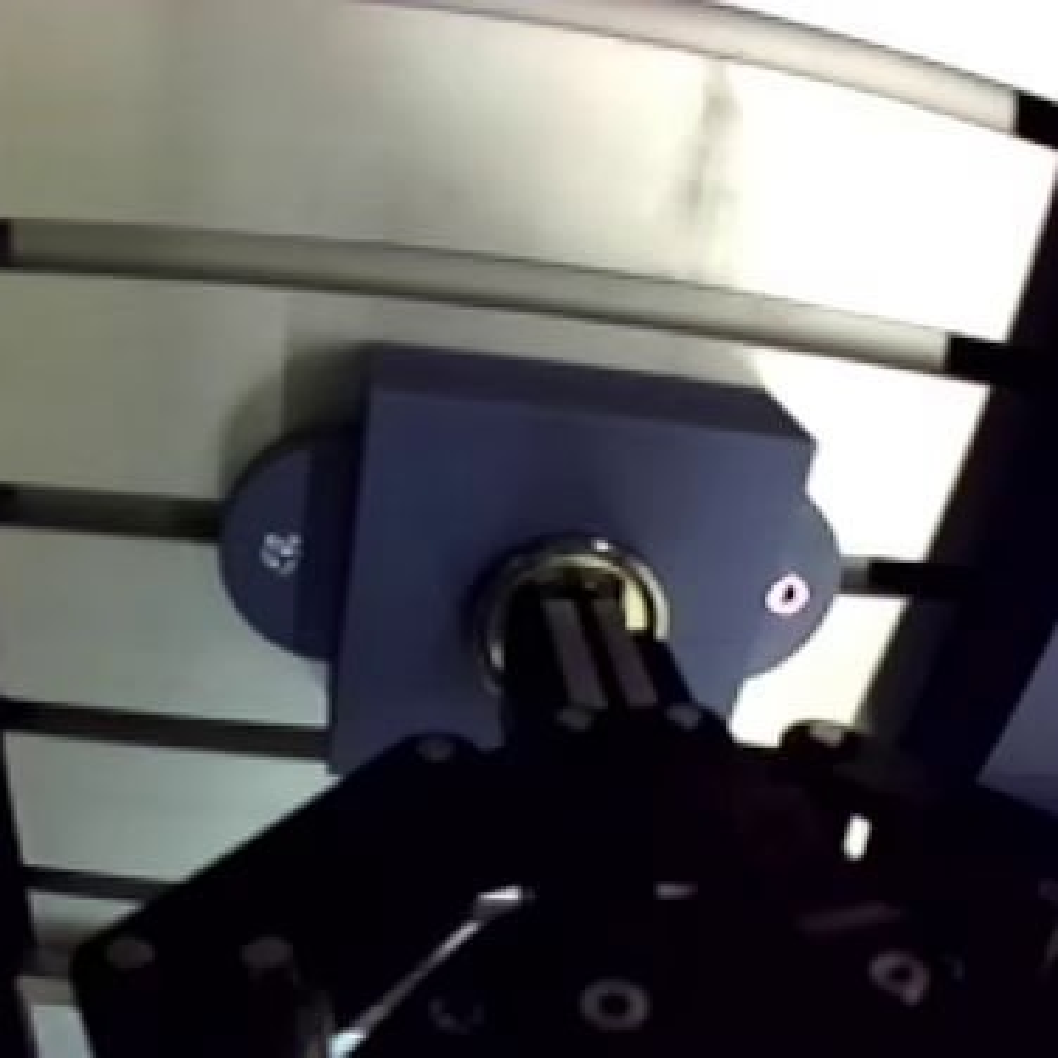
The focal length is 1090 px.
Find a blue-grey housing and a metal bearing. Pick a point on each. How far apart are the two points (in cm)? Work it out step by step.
Blue-grey housing: pixel (426, 491), depth ≈ 17.0 cm
Metal bearing: pixel (519, 572), depth ≈ 17.5 cm
Difference in the image plane ≈ 2.0 cm
Depth difference = 17.5 − 17.0 = 0.5 cm
Straight-line distance = √(difference in the image plane² + depth difference²) = √(2.0² + 0.5²) = 2.1 cm
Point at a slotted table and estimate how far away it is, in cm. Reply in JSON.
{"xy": [327, 142], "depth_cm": 16.6}
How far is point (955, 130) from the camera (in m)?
0.165
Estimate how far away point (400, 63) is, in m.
0.160
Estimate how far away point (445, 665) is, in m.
0.186
